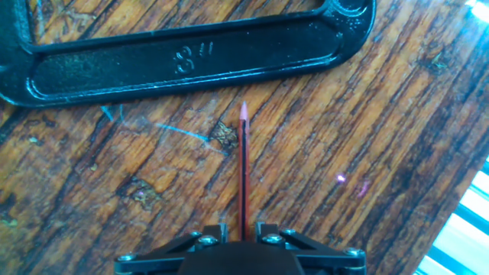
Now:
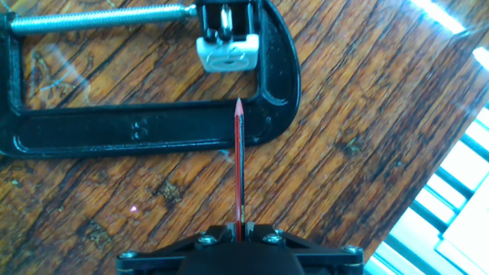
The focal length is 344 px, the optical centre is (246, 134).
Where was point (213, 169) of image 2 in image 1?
[274, 104]
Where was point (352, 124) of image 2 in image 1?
[436, 36]
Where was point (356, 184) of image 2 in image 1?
[446, 107]
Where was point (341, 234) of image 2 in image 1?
[432, 166]
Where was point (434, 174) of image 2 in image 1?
out of view
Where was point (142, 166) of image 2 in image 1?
[189, 108]
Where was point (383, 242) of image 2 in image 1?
[481, 172]
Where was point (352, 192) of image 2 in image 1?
[442, 117]
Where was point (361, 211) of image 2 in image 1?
[453, 138]
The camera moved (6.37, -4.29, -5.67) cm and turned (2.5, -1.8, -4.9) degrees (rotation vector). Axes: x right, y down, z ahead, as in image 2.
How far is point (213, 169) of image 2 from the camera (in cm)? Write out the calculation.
In image 1: (274, 104)
Lens distortion: small
Without the rotation = (274, 104) rotated by (-2.5, 1.8, 4.9) degrees = (287, 122)
Shift in x = 287 - 213 = 74 px
Pixels from centre = 287 - 246 = 41 px
Depth = (focal length * move right - pixels from centre * move ahead) / shift = (344 * 6.37 - 41 * (-5.67)) / 74 = (2191.28 - (-232.47)) / 74 = 2423.75 / 74 = 32.8 cm
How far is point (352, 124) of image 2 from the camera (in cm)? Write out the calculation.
In image 1: (436, 36)
Lens distortion: small
Without the rotation = (436, 36) rotated by (-2.5, 1.8, 4.9) degrees = (455, 67)
Shift in x = 455 - 352 = 103 px
Pixels from centre = 455 - 246 = 209 px
Depth = (focal length * move right - pixels from centre * move ahead) / shift = (344 * 6.37 - 209 * (-5.67)) / 103 = (2191.28 - (-1185.03)) / 103 = 3376.31 / 103 = 32.8 cm
